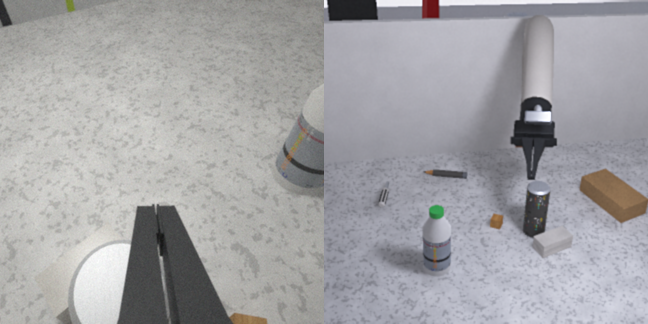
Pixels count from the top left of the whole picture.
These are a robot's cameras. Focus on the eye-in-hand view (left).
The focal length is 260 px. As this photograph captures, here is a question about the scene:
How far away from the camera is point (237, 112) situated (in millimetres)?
417

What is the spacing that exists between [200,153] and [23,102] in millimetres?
319

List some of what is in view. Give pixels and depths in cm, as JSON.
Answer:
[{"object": "can", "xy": [102, 284], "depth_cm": 12.7}, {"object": "block", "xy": [64, 269], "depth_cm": 22.7}]

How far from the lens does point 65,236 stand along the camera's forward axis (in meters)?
0.28

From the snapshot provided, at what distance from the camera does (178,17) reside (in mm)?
645

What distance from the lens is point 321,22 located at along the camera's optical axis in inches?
23.80

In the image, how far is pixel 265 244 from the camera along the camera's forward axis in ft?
0.93

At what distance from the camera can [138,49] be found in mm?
548

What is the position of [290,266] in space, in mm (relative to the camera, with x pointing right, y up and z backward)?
(124, -102, -270)

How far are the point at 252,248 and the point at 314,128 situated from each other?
0.429 feet

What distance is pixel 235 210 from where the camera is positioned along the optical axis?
308 mm

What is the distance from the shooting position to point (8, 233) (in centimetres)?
28.2

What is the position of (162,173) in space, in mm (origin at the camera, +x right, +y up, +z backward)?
(0, -15, -340)

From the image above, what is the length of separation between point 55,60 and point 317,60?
50.6 centimetres
